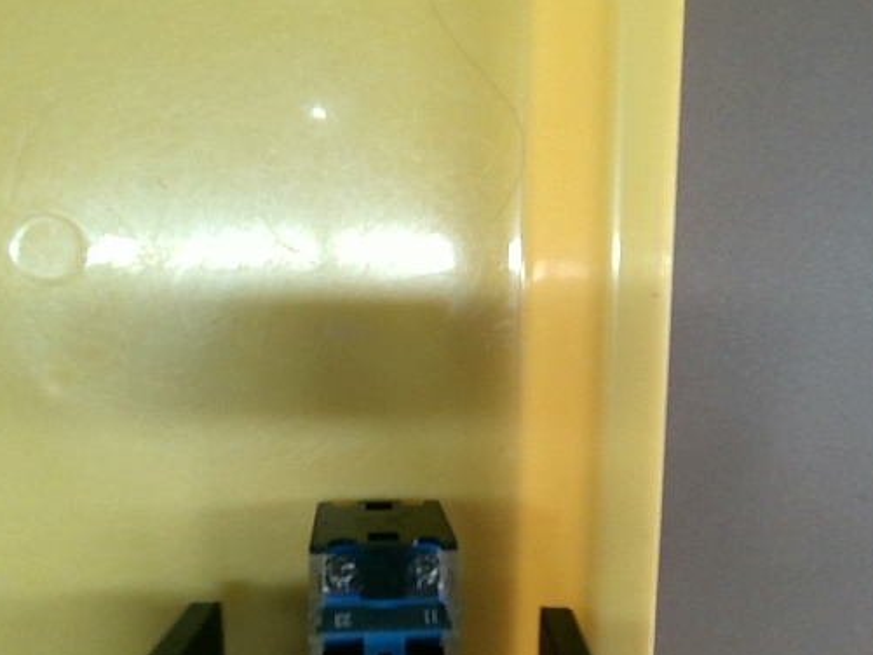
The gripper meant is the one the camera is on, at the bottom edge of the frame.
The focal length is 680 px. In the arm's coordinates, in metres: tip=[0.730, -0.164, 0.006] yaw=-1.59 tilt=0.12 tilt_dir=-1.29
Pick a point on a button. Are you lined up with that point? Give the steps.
Button: at (382, 619)
Spot straight below the gripper: (385, 634)
Gap right in the image ≈ -0.001 m
Gap up in the image ≈ 0.017 m
Image right, in the arm's axes = (cos(yaw), sin(yaw)) = (cos(-1.59), sin(-1.59)) = (-0.019, -1.000)
Image up, in the arm's axes = (-sin(yaw), cos(yaw)) = (1.000, -0.019)
Move = gap right × image right + gap up × image up = -0.001 × (-0.019, -1.000) + 0.017 × (1.000, -0.019) = (0.017, 0.001) m
Target = tip + move = (0.730, -0.164) + (0.017, 0.001) = (0.747, -0.163) m
Distance to move = √(0.017² + 0.001²) = 0.017 m
Lined up (within 0.02 m)? 0.017 < 0.02, so yes
